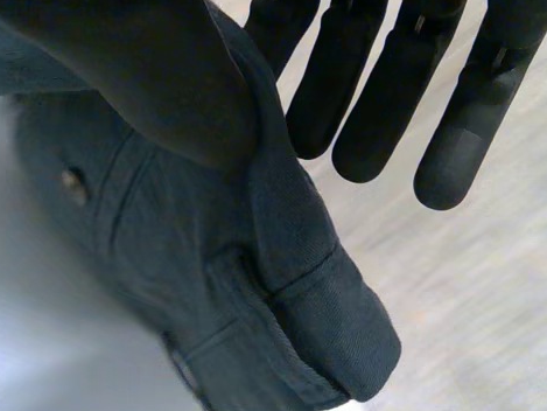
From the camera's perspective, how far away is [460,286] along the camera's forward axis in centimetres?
55.2

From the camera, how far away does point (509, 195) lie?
1.761 feet

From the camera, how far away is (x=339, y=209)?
0.617m

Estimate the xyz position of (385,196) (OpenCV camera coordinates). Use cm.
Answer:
(14.7, -1.2, 59.5)

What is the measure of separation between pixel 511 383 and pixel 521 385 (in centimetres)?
1.1

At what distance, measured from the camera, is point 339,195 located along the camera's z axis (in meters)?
0.618

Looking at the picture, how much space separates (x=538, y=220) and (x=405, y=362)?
0.238 meters

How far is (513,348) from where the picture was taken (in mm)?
525

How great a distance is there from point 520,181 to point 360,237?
0.207m

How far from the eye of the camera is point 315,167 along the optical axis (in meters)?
0.635

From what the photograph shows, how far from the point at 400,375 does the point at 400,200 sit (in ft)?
0.726

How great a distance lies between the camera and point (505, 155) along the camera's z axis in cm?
54.1

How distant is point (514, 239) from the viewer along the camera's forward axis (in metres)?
0.532

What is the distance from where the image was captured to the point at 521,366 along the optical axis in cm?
52.1

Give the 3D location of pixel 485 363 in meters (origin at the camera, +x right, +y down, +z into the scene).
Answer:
(0.253, 0.189, 0.536)

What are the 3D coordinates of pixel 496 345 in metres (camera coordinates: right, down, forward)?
(0.265, 0.166, 0.533)

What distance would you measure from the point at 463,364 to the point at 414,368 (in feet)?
0.193

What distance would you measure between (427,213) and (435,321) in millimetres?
135
